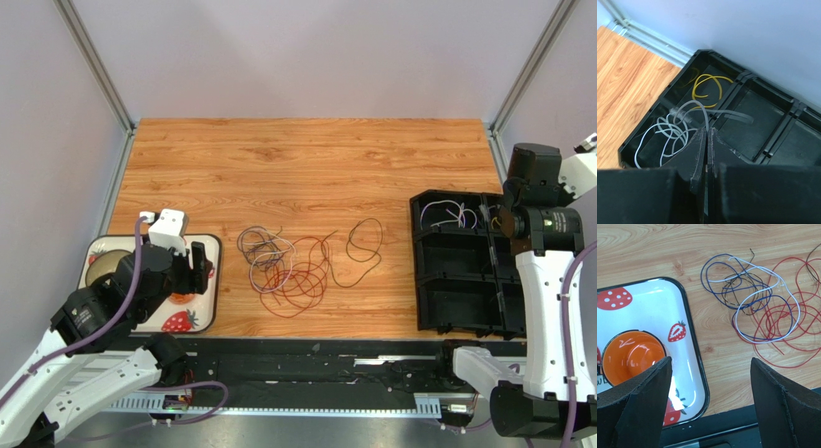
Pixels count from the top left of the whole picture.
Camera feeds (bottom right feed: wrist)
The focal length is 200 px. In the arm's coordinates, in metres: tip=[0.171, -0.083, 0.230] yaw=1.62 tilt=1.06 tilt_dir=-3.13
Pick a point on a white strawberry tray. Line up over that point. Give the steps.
White strawberry tray: pixel (695, 345)
Going straight down, the gripper lands at: (703, 370)
Error right in the image ~ -0.016 m
Error up in the image ~ 0.045 m
Image right, in the arm's axes = (cos(yaw), sin(yaw)) = (cos(1.62), sin(1.62)) = (-0.049, 0.999)
Image up, in the arm's axes = (-sin(yaw), cos(yaw)) = (-0.999, -0.049)
Move = error right * image right + error up * image up = -0.016 * (-0.049, 0.999) + 0.045 * (-0.999, -0.049) = (-0.044, -0.018) m
Target = tip + move = (0.171, -0.083) + (-0.044, -0.018) = (0.127, -0.101) m
Length of the move = sqrt((-0.044)**2 + (-0.018)**2) = 0.048 m
Lined up before the move (within 0.02 m)? 0.048 >= 0.02, so no
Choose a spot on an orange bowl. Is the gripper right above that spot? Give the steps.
Orange bowl: pixel (633, 357)
Going straight down, the gripper lands at: (703, 370)
Error right in the image ~ -0.124 m
Error up in the image ~ 0.021 m
Image right, in the arm's axes = (cos(yaw), sin(yaw)) = (cos(1.62), sin(1.62)) = (-0.049, 0.999)
Image up, in the arm's axes = (-sin(yaw), cos(yaw)) = (-0.999, -0.049)
Move = error right * image right + error up * image up = -0.124 * (-0.049, 0.999) + 0.021 * (-0.999, -0.049) = (-0.015, -0.125) m
Target = tip + move = (0.171, -0.083) + (-0.015, -0.125) = (0.156, -0.208) m
Length of the move = sqrt((-0.015)**2 + (-0.125)**2) = 0.126 m
Lined up (within 0.02 m)? 0.126 >= 0.02, so no
